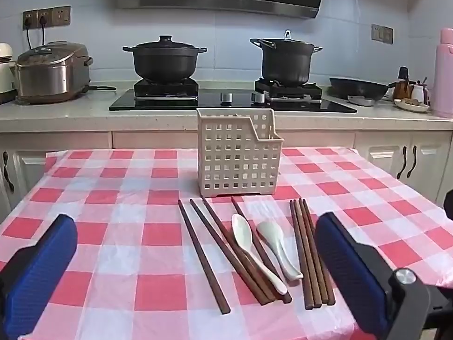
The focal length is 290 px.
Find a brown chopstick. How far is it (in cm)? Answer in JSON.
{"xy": [221, 302], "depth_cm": 27.0}
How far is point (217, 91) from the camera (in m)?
1.157
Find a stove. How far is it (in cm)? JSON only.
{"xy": [183, 95], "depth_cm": 96.1}
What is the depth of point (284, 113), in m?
0.790
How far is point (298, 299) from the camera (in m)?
0.269
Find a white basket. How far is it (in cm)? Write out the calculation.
Pixel: (240, 146)
Endpoints: (198, 152), (280, 151)
Span in pixels = √((280 - 198)² + (152 - 151)²) = 82 px
True span ≈ 14.6 cm
Depth = focal length · true span / span in pixels = 290 · 14.6 / 82 = 51.6 cm
